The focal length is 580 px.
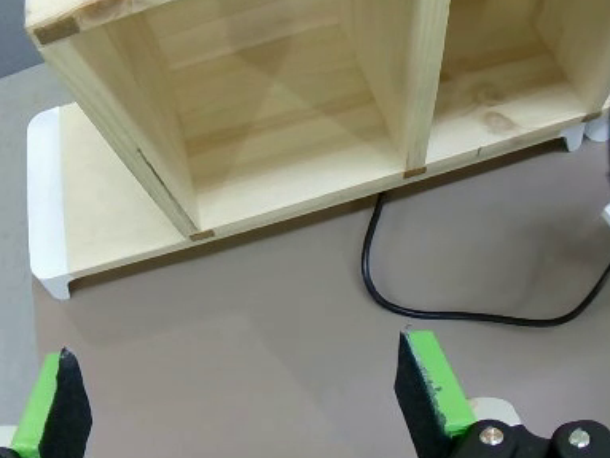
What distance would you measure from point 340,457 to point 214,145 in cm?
29.1

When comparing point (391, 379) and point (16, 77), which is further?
point (16, 77)

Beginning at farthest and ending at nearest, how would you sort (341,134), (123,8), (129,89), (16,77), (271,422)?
1. (16,77)
2. (341,134)
3. (271,422)
4. (129,89)
5. (123,8)

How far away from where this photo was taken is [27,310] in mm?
1255

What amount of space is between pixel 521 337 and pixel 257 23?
37.6cm

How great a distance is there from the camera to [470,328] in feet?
1.60

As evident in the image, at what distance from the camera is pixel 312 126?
50.8 cm

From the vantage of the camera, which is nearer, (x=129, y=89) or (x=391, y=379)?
(x=129, y=89)

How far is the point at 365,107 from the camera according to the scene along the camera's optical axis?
1.682ft

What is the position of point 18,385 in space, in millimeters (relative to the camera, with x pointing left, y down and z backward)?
(652, 373, -1186)

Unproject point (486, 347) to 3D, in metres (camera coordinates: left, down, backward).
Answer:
(-0.158, 0.104, -0.480)

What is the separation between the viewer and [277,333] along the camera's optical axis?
499mm

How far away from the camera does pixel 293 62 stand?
53.8 cm

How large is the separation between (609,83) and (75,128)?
51.2 centimetres

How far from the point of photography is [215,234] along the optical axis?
48.0 centimetres

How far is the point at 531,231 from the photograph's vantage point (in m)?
0.52

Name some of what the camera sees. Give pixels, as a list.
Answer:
- cable (465, 317)

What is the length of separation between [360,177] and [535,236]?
18.1 centimetres
